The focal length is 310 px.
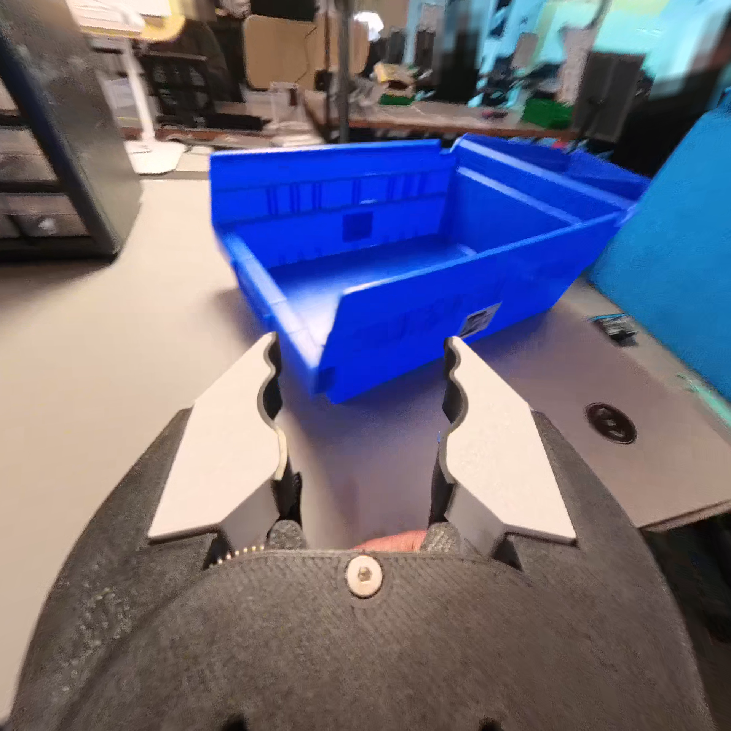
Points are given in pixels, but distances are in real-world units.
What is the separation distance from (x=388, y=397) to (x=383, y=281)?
100 millimetres

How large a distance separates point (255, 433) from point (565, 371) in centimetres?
26.6

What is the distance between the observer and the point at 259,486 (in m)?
0.068

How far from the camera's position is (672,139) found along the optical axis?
137.7 centimetres

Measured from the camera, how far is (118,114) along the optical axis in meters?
1.446

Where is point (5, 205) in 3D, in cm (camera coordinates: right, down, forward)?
(-30.4, -13.5, 25.9)

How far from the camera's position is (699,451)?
0.215 meters

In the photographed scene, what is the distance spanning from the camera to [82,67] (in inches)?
11.24

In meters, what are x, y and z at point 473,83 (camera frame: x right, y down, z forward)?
(1.146, -2.983, 3.245)

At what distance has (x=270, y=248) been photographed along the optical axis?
30.7 centimetres

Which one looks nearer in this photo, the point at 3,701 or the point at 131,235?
the point at 3,701

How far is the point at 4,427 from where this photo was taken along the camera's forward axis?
182 millimetres

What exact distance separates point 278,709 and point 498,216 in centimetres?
39.0

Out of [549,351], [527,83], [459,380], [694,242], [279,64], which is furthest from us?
[527,83]

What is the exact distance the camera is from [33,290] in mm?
267

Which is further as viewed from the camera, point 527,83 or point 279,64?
point 527,83

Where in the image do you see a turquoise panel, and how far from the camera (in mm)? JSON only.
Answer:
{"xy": [680, 257], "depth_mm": 452}

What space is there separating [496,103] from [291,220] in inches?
203.87
